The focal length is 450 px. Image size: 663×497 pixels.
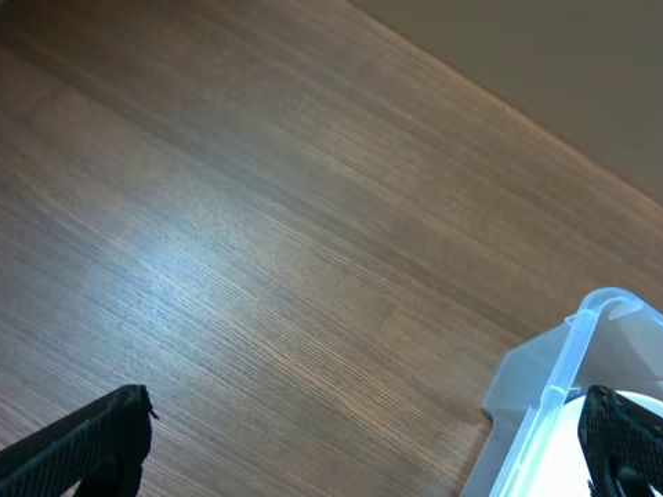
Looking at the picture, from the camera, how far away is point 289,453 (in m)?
0.344

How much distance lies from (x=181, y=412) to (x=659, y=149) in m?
0.504

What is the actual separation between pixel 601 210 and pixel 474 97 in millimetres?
186

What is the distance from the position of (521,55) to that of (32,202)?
469mm

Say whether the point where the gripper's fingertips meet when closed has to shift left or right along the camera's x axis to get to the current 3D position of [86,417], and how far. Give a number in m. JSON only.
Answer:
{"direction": "left", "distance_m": 0.049}

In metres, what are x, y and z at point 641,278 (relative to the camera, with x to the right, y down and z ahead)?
(0.321, 0.031, 0.436)

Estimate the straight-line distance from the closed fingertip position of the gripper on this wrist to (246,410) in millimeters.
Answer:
282

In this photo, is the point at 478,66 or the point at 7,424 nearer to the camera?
the point at 7,424

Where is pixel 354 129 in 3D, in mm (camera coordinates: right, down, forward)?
(24, -121, 456)

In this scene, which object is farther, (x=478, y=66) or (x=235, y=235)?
(x=478, y=66)

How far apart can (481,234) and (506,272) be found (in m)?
0.044

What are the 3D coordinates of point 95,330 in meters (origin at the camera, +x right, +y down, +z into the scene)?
(-0.180, 0.063, 0.360)

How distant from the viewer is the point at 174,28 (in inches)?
18.62

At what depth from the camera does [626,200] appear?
467 mm

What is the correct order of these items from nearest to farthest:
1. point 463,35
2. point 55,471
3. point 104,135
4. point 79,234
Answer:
point 55,471 < point 79,234 < point 104,135 < point 463,35

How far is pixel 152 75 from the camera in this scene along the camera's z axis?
0.449m

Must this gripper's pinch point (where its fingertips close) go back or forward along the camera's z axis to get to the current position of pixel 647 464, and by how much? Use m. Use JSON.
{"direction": "back", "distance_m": 0.026}

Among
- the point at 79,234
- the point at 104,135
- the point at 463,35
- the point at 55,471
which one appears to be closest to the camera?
the point at 55,471

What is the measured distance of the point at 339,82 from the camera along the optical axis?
0.474 m

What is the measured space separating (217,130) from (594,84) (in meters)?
0.368

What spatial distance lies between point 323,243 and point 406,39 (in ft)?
0.888

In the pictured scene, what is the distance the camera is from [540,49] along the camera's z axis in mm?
420

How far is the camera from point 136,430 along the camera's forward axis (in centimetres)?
9.4

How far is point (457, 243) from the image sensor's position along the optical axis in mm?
424

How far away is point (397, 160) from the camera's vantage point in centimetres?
44.9

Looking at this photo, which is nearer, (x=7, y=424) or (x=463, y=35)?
(x=7, y=424)

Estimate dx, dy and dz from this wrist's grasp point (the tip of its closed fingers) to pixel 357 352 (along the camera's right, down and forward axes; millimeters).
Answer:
(15, 54, 282)
